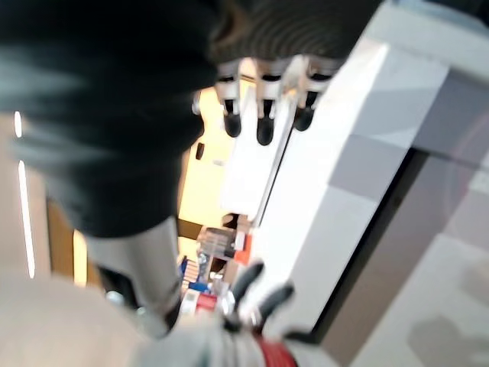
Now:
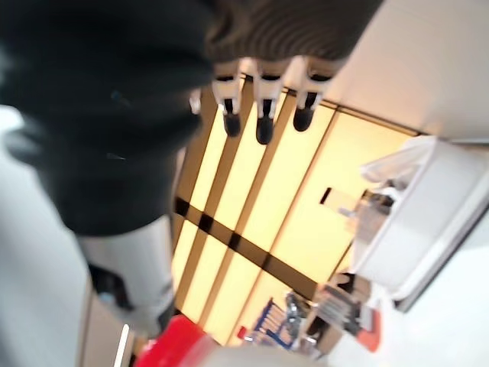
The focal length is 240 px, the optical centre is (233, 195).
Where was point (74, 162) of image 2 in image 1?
on the gripper
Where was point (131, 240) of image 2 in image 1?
on the gripper
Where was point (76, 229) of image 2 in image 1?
on the gripper
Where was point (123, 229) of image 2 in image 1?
on the gripper
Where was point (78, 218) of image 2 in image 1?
on the gripper
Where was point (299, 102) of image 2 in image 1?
on the gripper
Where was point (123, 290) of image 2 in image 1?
on the gripper
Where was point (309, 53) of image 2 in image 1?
on the gripper
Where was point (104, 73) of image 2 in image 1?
on the gripper
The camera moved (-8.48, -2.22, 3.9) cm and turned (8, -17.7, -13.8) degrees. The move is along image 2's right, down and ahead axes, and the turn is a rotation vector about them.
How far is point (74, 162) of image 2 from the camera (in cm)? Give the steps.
Match in image 1: it moves with the camera, so can't triangulate
Depth by eye: about 5.3 cm
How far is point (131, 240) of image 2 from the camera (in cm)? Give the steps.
Match in image 1: it moves with the camera, so can't triangulate
Depth by eye: about 6.9 cm
